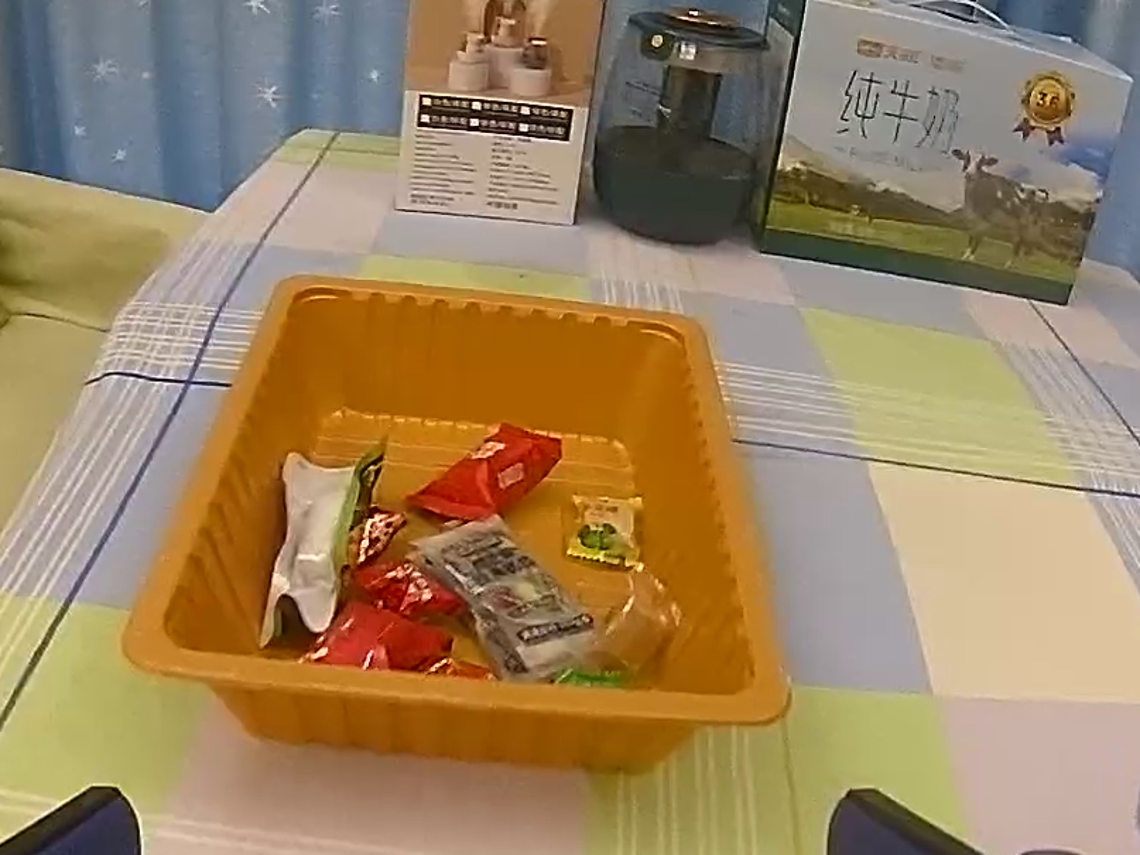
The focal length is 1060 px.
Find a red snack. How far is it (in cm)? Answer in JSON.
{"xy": [509, 460], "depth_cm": 47.8}
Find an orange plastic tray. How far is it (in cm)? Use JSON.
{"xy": [343, 370], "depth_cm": 53.3}
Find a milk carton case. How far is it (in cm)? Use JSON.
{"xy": [940, 147], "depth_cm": 69.8}
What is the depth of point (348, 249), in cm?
69.9
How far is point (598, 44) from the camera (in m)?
0.68
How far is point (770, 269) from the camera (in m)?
0.74
